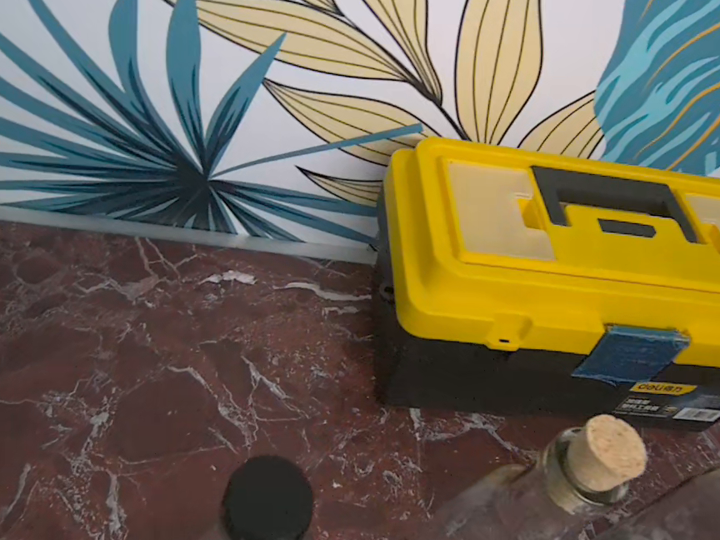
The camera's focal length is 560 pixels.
What is the distance between the camera and pixel (492, 81)? Use a full sentence. Answer: Pixel (492, 81) appears at a camera distance of 53 cm.
Compared with pixel (443, 302), is pixel (142, 12) farther from the camera? Answer yes or no. Answer: Yes
Please report the distance between the lens and pixel (519, 101). Use a full sentence. Answer: The camera sees pixel (519, 101) at a depth of 54 cm.
Estimate the camera's range to pixel (456, 17). Use a full sentence. Answer: The distance between the camera and pixel (456, 17) comes out to 48 cm.
Estimate the real-world distance between pixel (492, 81) and pixel (142, 12). Use a full sentence. Answer: As the crow flies, pixel (492, 81) to pixel (142, 12) is 31 cm.
Is it more than 80 cm from the camera to pixel (372, 522)? Answer yes or no. Answer: No
Work out how far pixel (271, 38) is from the camera's viewpoint. Use a full sentence. Answer: The range from the camera to pixel (271, 38) is 48 cm.
